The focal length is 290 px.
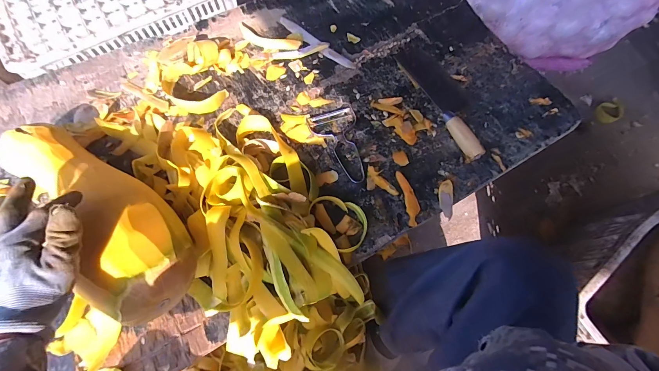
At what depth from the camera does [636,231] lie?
0.556 meters

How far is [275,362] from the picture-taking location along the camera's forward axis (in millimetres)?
413

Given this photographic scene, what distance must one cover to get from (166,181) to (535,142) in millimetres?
680

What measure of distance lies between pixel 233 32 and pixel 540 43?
3.344ft

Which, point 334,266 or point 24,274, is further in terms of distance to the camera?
point 334,266

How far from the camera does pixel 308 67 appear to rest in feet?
1.974

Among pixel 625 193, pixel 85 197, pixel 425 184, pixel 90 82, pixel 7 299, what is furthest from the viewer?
pixel 625 193

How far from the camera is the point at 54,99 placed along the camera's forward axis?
561 mm

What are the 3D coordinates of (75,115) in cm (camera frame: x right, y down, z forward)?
(-47.4, -13.0, 54.3)

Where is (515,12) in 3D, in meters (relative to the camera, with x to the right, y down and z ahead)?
(0.589, -0.548, 0.923)

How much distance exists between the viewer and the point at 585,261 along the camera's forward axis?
0.596 metres

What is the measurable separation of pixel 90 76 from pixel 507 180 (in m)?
1.067

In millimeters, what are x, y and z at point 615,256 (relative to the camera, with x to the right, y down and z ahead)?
(516, 129, 526)

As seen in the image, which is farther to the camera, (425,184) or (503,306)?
(425,184)

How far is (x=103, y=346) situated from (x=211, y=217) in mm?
238

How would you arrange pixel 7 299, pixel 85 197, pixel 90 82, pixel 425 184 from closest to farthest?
pixel 7 299 < pixel 85 197 < pixel 425 184 < pixel 90 82

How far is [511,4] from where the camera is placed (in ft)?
3.007

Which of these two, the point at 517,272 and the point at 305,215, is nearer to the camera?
the point at 517,272

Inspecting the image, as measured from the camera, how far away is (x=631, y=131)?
40.41 inches

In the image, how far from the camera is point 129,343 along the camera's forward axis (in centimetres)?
41.3

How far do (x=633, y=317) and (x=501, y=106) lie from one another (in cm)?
48.2

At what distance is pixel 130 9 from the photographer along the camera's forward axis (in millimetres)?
673

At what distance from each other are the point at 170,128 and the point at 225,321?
13.58 inches
